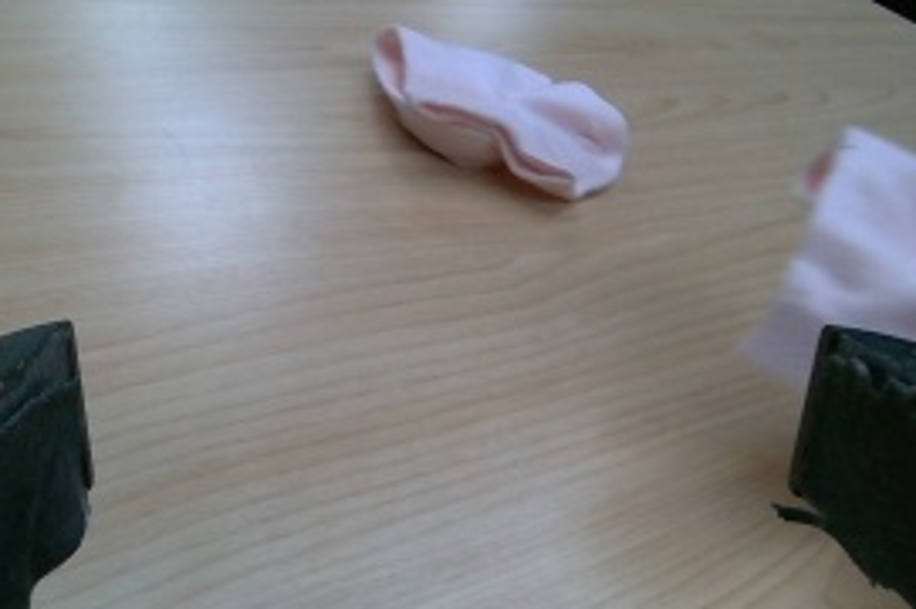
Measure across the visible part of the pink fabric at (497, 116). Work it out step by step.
Physical size: about 10.4 cm
Edge pixels: (379, 78), (623, 157)
Size in the image = sqrt((623 - 379)^2 + (157 - 78)^2) = 256 px
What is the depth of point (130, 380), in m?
0.181
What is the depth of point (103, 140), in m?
0.250
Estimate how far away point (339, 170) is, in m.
0.264
